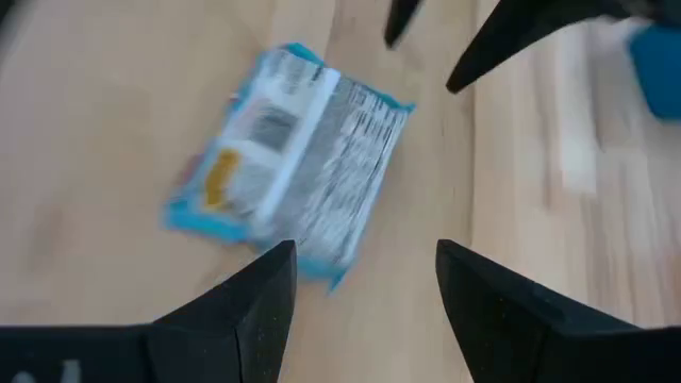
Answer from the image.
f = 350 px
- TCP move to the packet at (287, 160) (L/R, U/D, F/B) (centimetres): left 3.9, up 0.3 and forward 9.8
